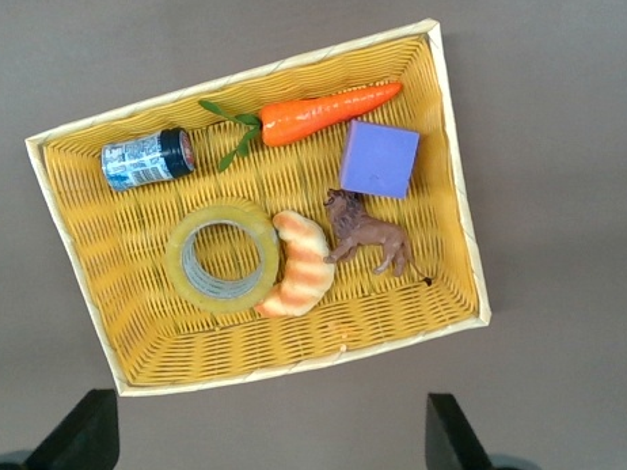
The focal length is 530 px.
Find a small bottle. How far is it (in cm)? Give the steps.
Pixel: (162, 156)
Opposite edges: (103, 172), (191, 148)
Size in pixels = sqrt((191 - 103)^2 + (172 - 148)^2) = 91 px
True size: about 8.5 cm
Depth = focal length * true size / size in pixels = 530 * 8.5 / 91 = 49.5 cm
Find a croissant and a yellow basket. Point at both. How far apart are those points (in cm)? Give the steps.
Croissant: pixel (310, 276), depth: about 53.2 cm
Yellow basket: pixel (164, 347), depth: about 58.4 cm
Offset across the image: about 18.3 cm
Depth offset = 58.4 - 53.2 = 5.2 cm
Total distance = sqrt(offset across the image^2 + depth offset^2) = sqrt(18.3^2 + 5.2^2) = 19.0 cm
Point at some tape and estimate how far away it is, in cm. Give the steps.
Pixel: (213, 294)
Opposite edges: (168, 277), (277, 240)
Size in pixels = sqrt((277 - 168)^2 + (277 - 240)^2) = 115 px
True size: about 11.5 cm
Depth = focal length * true size / size in pixels = 530 * 11.5 / 115 = 53.0 cm
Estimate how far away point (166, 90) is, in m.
0.53
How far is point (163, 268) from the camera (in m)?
0.57
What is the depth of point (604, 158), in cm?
53.3
